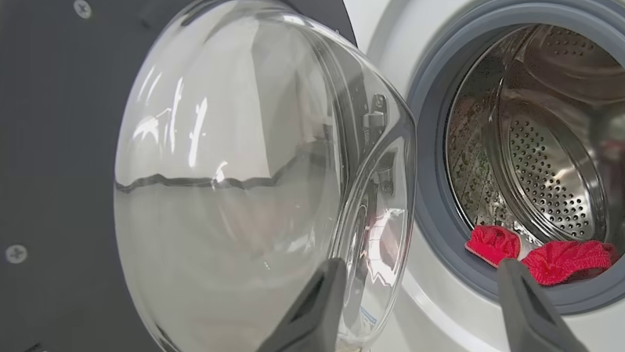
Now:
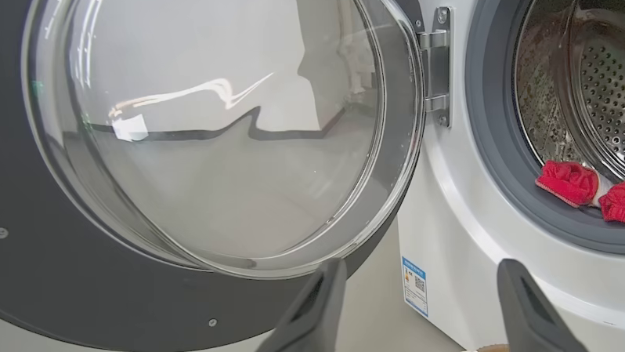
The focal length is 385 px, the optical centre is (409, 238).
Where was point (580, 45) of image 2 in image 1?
[508, 119]
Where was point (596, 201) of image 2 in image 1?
[519, 263]
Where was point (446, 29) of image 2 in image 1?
[383, 109]
